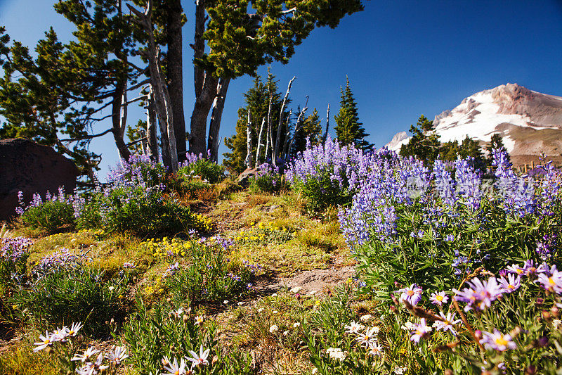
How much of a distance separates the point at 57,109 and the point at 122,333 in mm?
15036

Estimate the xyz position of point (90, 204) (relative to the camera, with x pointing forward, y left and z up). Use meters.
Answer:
(6.10, 4.71, -0.42)

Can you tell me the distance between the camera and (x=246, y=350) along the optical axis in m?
2.13

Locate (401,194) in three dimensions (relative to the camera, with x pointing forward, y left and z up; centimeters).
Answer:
(245, -120, -7)

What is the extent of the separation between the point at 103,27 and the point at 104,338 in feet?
40.5

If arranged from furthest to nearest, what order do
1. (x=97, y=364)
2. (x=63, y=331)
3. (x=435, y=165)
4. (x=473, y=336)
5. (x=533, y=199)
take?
(x=435, y=165), (x=533, y=199), (x=63, y=331), (x=97, y=364), (x=473, y=336)

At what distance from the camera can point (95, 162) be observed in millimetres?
15836

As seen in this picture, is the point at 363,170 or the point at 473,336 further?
the point at 363,170

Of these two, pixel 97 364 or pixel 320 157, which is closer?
pixel 97 364

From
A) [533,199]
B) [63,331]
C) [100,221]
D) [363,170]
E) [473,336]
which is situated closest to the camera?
[473,336]

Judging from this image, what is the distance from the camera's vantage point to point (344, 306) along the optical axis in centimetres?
228

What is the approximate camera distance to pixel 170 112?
995 cm

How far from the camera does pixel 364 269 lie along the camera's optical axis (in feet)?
8.44

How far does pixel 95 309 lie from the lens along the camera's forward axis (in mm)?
2654

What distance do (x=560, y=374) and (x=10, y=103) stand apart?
59.0 feet

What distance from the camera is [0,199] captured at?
8.05 metres

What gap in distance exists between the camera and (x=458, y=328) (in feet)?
5.56

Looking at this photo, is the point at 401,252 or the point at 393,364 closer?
the point at 393,364

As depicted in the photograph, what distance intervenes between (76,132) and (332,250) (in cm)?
1547

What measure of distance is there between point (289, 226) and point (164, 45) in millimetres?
12884

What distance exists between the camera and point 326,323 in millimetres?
2043

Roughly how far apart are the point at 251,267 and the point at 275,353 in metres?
1.48

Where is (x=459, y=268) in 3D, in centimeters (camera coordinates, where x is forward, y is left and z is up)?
(192, -139, -63)
